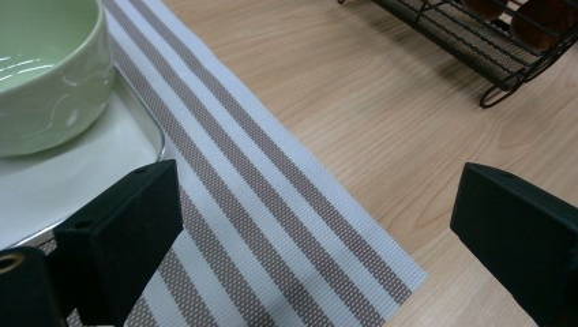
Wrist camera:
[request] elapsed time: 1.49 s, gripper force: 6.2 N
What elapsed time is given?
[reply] The elapsed time is 1.49 s.
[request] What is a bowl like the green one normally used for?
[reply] Holding or serving food
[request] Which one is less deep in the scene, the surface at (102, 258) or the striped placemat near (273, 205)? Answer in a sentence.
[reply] The surface at (102, 258) is closer to the camera.
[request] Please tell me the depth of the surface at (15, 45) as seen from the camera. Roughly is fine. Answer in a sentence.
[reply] The depth is 199 mm.
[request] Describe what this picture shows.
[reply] A gripper's two black fingers are over a wood-grain table with a striped placemat, a pale green bowl on a white tray, and part of a black wire rack.
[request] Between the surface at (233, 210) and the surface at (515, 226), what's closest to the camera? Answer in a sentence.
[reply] The surface at (515, 226) is the nearer one.
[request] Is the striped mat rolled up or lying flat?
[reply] The striped mat is lying flat on the table.
